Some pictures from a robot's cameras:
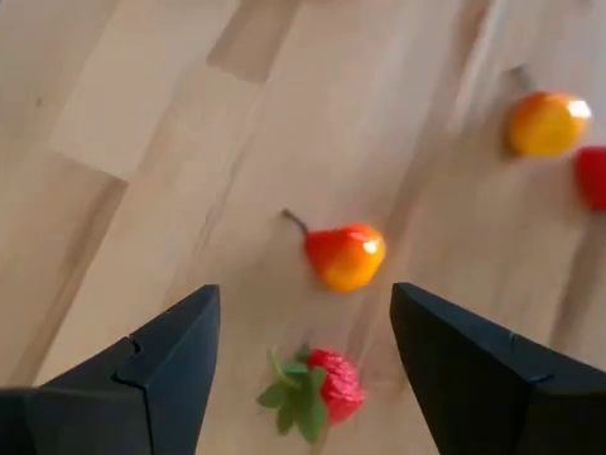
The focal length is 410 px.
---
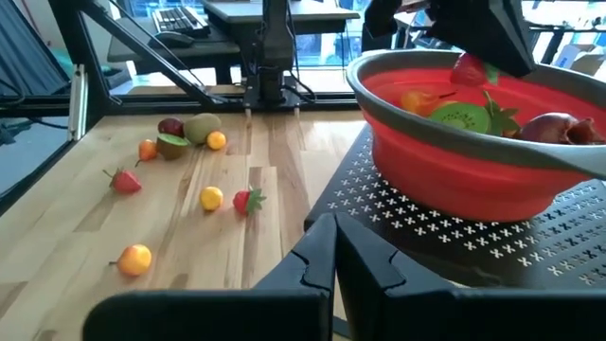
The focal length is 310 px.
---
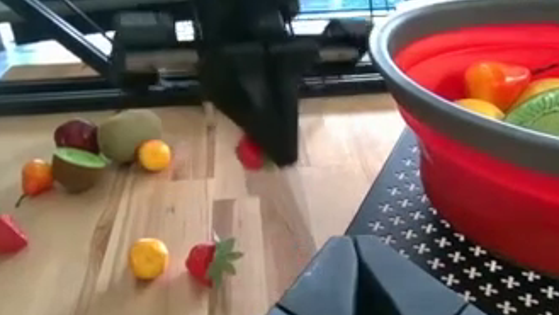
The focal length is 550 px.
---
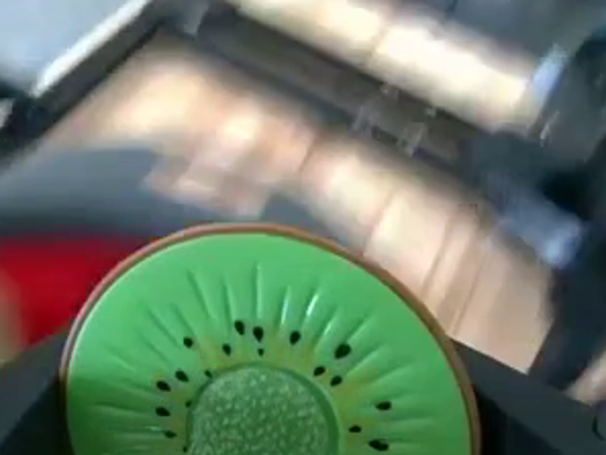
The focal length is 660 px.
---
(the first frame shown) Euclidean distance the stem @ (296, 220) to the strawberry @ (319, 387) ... 7.6 cm
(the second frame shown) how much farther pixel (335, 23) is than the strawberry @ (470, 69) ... 76.4 cm
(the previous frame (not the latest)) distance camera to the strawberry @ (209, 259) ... 42.3 cm
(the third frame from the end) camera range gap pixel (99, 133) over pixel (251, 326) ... 55.1 cm
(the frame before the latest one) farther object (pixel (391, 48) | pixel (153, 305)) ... Pixel (153, 305)
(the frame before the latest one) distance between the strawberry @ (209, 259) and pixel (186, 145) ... 22.9 cm
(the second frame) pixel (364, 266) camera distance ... 6.9 cm
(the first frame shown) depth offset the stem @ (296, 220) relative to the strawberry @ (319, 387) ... 3.3 cm
